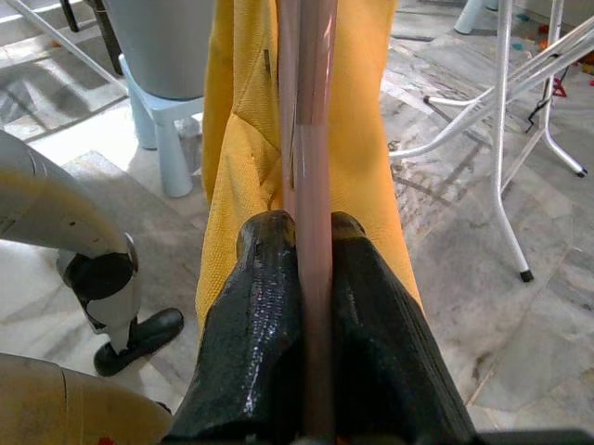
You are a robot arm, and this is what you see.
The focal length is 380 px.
Tell me how far into the scene the surface at (511, 293) sits, measured from the camera. Measure in cm. No need to be exact. -> 96 centimetres
Tell me how far into the scene the surface at (130, 336) sits, measured from the camera. Measure in cm. No need to be exact. -> 74 centimetres
Tell me how far into the scene the surface at (116, 330) sits, measured from the camera. Measure in cm. No need to be exact. -> 67 centimetres
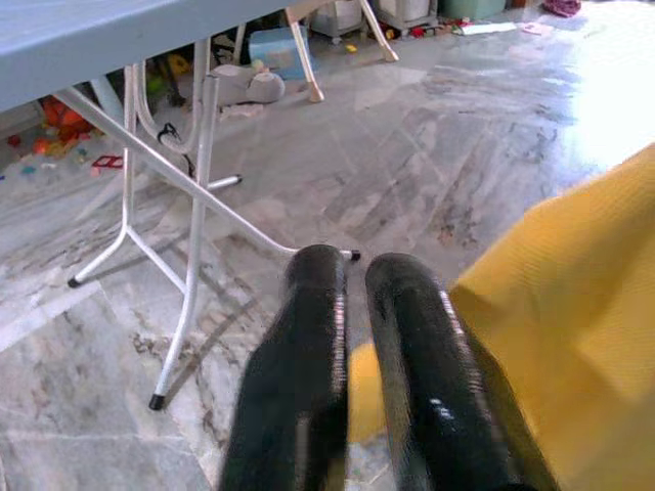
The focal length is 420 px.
Tell me how far into the scene the surface at (56, 271) sits, measured from the camera. Measure in cm. No need to be exact. -> 116 centimetres
Tell me how far into the scene the surface at (107, 19) sits, measured from the camera. Measure in cm. No need to be exact. -> 40 centimetres
Tell me how far into the scene the surface at (350, 225) sits, measured from the camera. Measure in cm. No need to be exact. -> 121 centimetres
